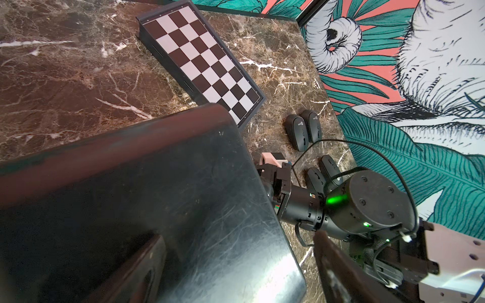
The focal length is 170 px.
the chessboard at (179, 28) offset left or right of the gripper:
left 0.108 m
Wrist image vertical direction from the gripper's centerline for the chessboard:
up
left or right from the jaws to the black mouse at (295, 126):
right
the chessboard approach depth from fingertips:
0.308 m
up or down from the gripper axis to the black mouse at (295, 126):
down
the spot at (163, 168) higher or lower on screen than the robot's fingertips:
higher
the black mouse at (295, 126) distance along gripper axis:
0.340 m
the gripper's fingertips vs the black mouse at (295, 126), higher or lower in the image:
lower
